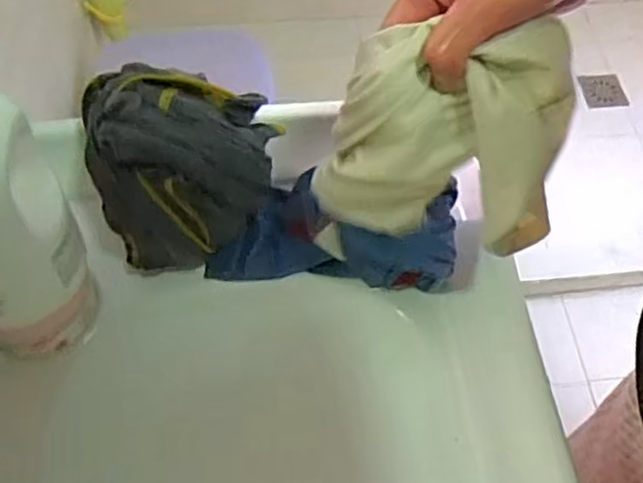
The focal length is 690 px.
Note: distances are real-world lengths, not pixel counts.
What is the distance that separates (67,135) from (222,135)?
143mm

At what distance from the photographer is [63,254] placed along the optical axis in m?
0.42

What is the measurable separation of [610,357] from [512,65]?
1.12 m

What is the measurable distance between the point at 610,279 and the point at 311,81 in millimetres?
782

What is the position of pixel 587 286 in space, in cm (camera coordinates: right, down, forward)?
(54.3, 9.2, 140.5)

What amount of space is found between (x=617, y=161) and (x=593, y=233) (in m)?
0.19

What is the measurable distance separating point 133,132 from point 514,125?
25.7 cm

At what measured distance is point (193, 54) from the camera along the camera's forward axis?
141.8 cm

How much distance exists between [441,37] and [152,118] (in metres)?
0.22

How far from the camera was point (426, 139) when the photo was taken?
38.3 centimetres

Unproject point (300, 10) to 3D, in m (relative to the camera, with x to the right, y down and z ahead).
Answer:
(-0.053, -0.583, 1.737)

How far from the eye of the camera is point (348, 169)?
0.41 m

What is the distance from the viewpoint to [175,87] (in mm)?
508

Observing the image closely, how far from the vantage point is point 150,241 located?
52.2cm

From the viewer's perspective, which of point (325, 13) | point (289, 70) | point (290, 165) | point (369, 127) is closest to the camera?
point (369, 127)

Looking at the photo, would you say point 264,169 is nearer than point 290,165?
Yes

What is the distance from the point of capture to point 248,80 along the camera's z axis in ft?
4.99

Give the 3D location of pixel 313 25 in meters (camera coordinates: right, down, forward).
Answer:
(-0.020, -0.552, 1.759)

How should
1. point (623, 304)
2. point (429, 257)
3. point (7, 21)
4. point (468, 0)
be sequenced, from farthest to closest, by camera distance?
point (623, 304) → point (7, 21) → point (429, 257) → point (468, 0)

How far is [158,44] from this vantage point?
1.37 meters

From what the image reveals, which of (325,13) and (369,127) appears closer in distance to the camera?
(369,127)

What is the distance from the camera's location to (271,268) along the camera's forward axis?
546 millimetres

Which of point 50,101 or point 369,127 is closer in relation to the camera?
point 369,127
